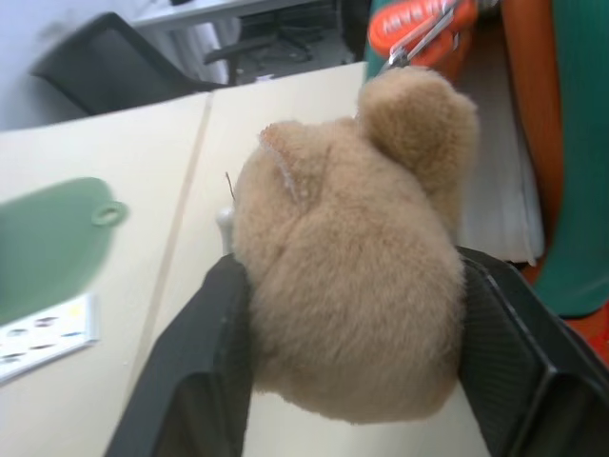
1. nearer the camera? the point at <384, 217> or the point at <111, 231>
point at <384, 217>
2. What's the 3D distance the point at <312, 190> to the point at <384, 217>? Report lengths in inches. Digits only.
0.6
3. The point at <496, 316> is how far from the point at <417, 92>? Report lengths in inches. Digits only.
1.9
4. Distance of the point at <312, 190> from the lens? Report lengths in inches. Digits only.
3.1
5. What depth would a depth sensor at the camera report for the point at <434, 356>? Report lengths in inches. Digits only.
2.9
6. depth from camera for the point at <417, 92>
Report lengths in inches. Digits only.
3.1
7. I want to know how far the point at <314, 211> is from the camera. Report lengths in inches. Digits only.
3.0
